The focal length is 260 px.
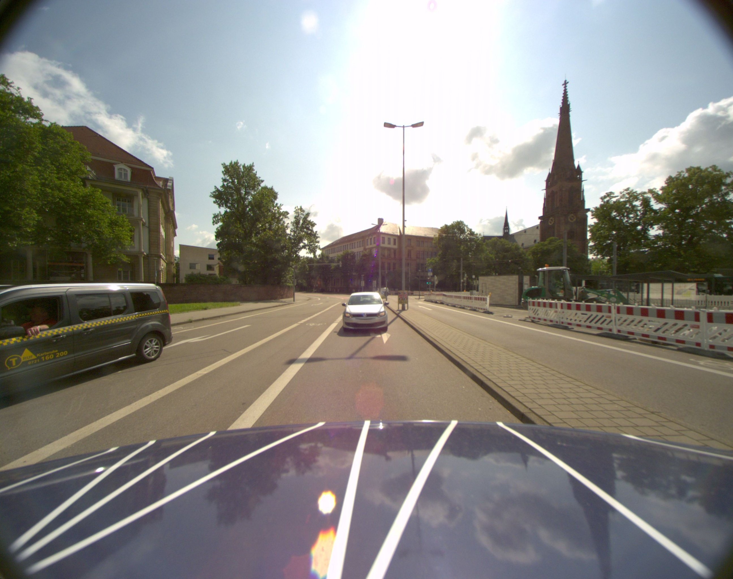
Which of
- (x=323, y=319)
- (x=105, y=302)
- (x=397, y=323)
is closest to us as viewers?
(x=105, y=302)

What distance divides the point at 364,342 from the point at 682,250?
58.7 meters

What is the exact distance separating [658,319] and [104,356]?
13092 millimetres

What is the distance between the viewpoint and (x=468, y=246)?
2685 inches

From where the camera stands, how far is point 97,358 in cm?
476

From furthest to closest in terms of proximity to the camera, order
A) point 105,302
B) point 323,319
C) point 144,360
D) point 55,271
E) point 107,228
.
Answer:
point 55,271 → point 107,228 → point 323,319 → point 144,360 → point 105,302

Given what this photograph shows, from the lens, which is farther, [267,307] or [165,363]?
[267,307]

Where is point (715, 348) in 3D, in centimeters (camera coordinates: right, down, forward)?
(968, 156, 717)

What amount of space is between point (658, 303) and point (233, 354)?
29.0 meters

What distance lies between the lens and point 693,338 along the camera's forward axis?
25.5 feet

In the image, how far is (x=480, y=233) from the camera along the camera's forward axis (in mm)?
70053

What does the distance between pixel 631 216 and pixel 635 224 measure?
14.3 feet

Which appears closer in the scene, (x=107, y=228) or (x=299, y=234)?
(x=107, y=228)

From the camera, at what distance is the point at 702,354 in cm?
739

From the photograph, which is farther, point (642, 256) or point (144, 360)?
point (642, 256)

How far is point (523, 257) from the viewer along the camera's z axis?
6954 centimetres

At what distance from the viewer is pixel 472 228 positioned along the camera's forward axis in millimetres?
70668

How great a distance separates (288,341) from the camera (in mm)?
8607

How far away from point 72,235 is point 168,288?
11095 millimetres

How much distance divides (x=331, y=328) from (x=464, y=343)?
581 cm

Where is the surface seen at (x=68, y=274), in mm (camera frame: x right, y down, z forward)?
(-36538, -2210, 31393)

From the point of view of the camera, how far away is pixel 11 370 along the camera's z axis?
3633mm

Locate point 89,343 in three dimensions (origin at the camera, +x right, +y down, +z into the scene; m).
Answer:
(-5.01, 0.92, 4.63)
